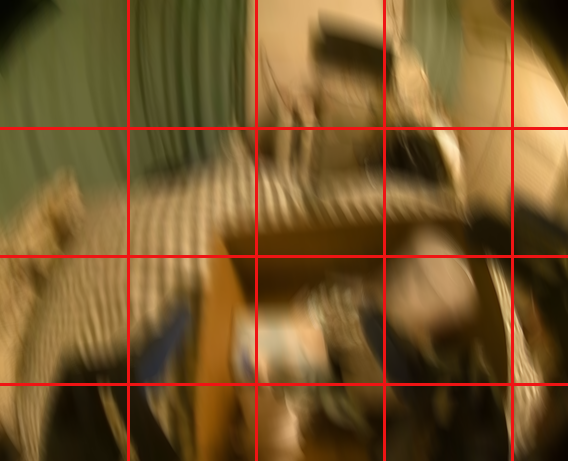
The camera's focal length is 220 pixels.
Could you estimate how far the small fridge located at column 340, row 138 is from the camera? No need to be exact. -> Close to 59 inches.
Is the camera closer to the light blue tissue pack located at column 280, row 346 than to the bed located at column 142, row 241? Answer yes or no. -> Yes.
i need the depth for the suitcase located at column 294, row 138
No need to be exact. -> Maybe 56 inches.
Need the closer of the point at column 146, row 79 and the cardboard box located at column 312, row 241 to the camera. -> The cardboard box located at column 312, row 241.
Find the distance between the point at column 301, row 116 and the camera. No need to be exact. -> Estimated at 52 inches.
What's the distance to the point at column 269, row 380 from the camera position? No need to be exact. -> About 5 inches.
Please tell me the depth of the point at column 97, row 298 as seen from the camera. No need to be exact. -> I'd say 7 inches.
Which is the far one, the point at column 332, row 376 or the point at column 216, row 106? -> It's the point at column 216, row 106.
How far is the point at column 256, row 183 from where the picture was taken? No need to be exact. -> I'd say 13 inches.
